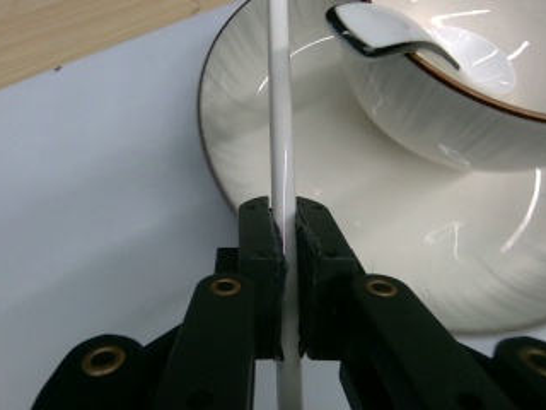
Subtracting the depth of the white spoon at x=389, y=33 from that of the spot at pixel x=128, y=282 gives 2.3 inches.
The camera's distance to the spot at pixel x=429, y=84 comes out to 4.3 inches.
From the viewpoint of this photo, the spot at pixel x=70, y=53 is 8.3 inches away.
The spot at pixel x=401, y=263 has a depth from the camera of 6.0 inches.
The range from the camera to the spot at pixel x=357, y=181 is 6.6 inches.
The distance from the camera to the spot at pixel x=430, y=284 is 5.7 inches.
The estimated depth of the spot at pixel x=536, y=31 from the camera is 6.4 inches.
